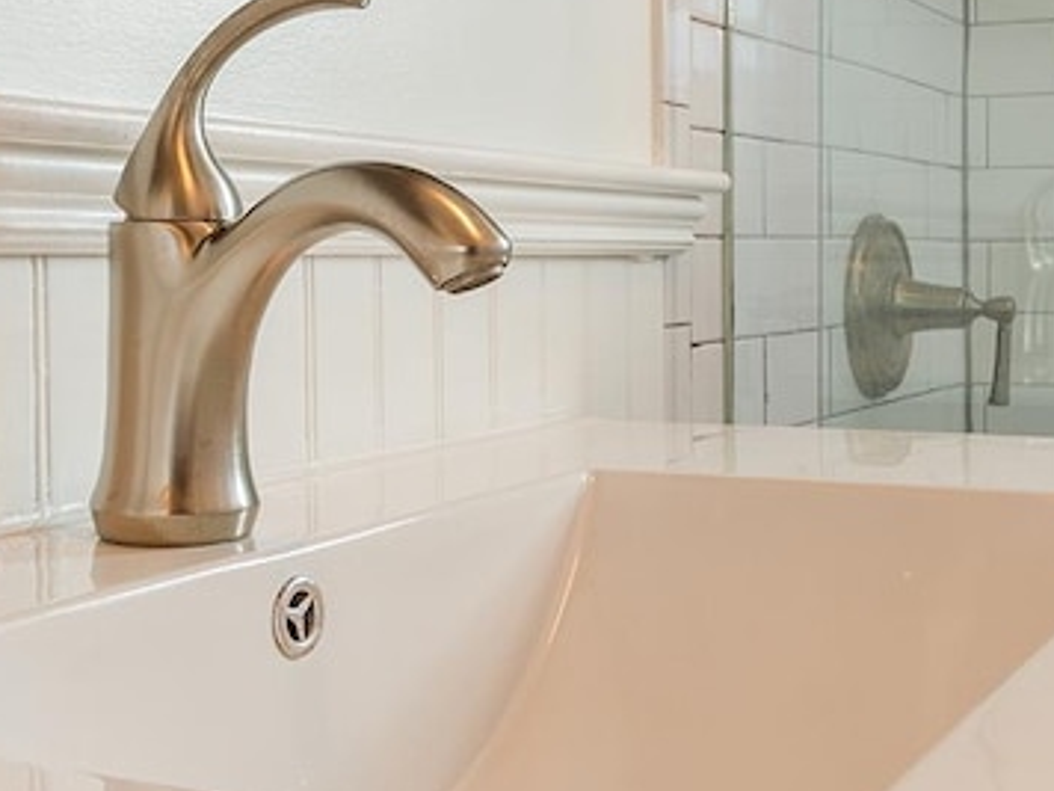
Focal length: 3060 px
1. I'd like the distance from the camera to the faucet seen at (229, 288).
39.3 inches
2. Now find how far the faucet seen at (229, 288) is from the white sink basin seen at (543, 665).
8.9 inches
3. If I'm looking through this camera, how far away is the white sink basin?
45.1 inches
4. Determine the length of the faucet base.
2.0 inches
